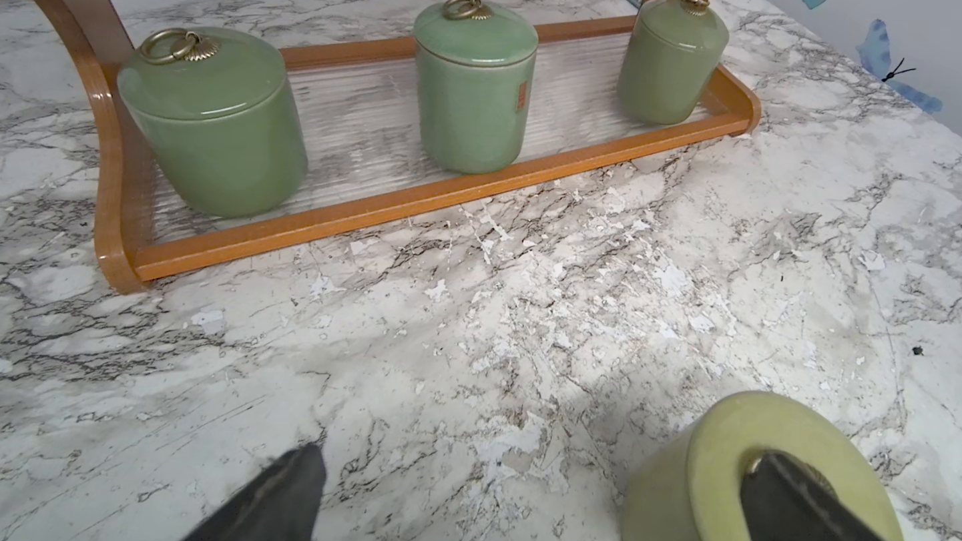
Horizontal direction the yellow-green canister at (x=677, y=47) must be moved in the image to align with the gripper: left.
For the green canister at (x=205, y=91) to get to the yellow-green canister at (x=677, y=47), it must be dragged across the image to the right.
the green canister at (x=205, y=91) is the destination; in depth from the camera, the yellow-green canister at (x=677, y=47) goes closer
